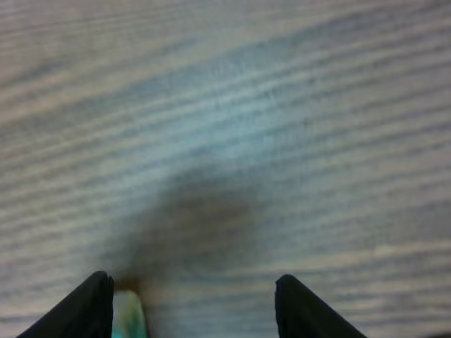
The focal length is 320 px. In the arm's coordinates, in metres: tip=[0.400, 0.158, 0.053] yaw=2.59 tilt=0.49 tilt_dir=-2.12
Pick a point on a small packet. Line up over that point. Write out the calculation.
Small packet: at (129, 319)
Going straight down, the gripper lands at: (203, 251)
Gap right in the image ≈ -0.036 m
Gap up in the image ≈ -0.031 m
Image right, in the arm's axes = (cos(yaw), sin(yaw)) = (cos(2.59), sin(2.59)) = (-0.852, 0.524)
Image up, in the arm's axes = (-sin(yaw), cos(yaw)) = (-0.524, -0.852)
Move = gap right * image right + gap up * image up = -0.036 * (-0.852, 0.524) + (-0.031) * (-0.524, -0.852) = (0.047, 0.008) m
Goal = tip + move = (0.400, 0.158) + (0.047, 0.008) = (0.447, 0.166) m
Length of the move = sqrt(0.047^2 + 0.008^2) = 0.048 m
Lined up before moving (within 0.02 m)? 0.048 >= 0.02, so no
